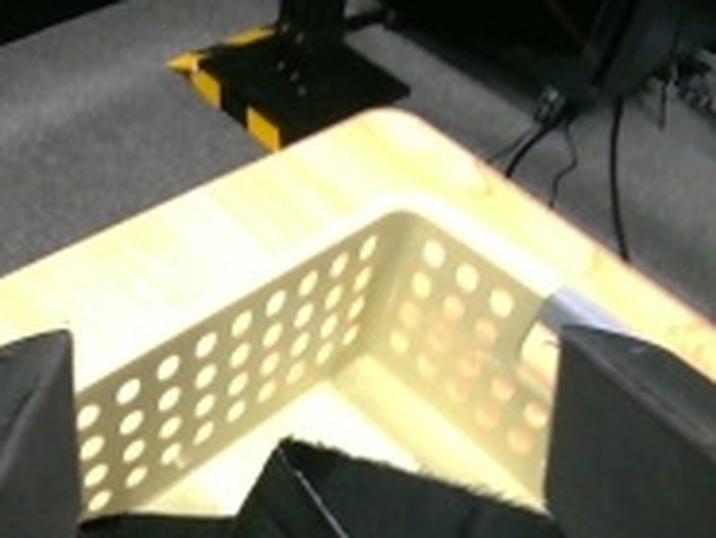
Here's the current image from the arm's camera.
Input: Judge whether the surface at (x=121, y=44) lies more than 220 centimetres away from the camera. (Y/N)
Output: N
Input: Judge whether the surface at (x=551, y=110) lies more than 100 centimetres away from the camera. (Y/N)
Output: Y
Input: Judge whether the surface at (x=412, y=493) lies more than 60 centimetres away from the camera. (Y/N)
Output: N
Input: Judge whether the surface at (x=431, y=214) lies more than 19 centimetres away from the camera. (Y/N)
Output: Y
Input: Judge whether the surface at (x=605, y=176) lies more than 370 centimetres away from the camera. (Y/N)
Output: N
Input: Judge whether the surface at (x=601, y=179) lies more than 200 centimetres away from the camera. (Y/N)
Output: N
